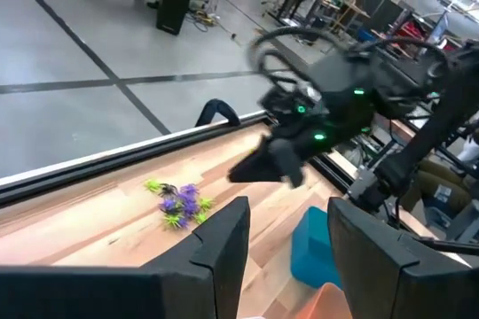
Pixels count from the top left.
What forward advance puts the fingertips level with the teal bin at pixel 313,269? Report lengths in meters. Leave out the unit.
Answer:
0.283
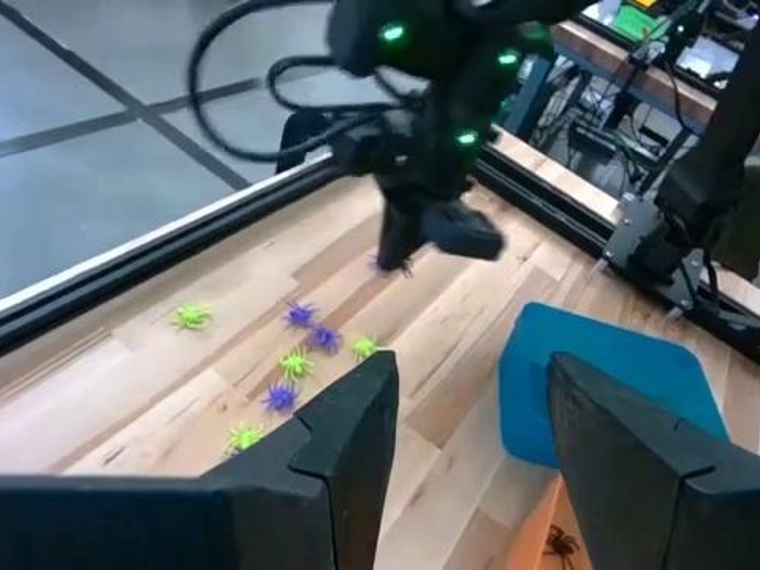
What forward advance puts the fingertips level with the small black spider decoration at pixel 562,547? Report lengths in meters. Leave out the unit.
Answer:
0.199
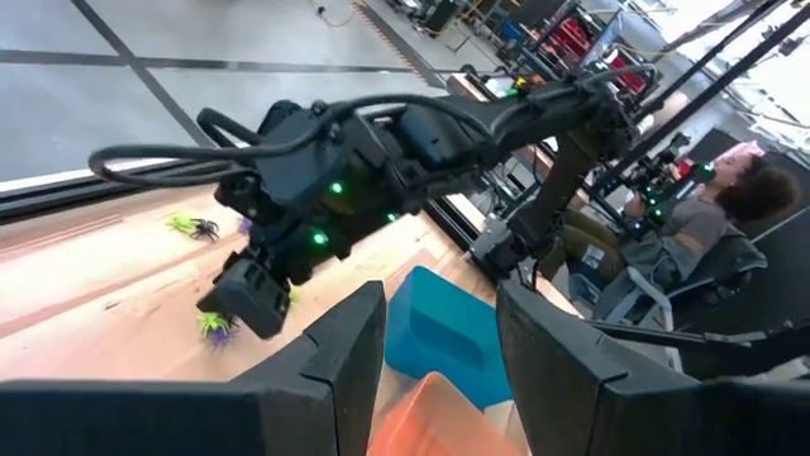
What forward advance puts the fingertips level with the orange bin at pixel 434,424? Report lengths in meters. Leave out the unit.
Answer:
0.258
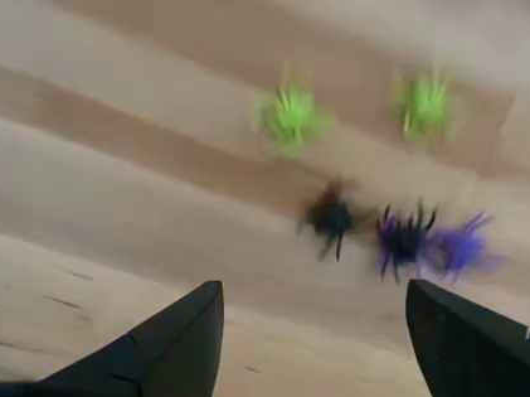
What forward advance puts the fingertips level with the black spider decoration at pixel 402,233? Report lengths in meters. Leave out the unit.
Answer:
0.069
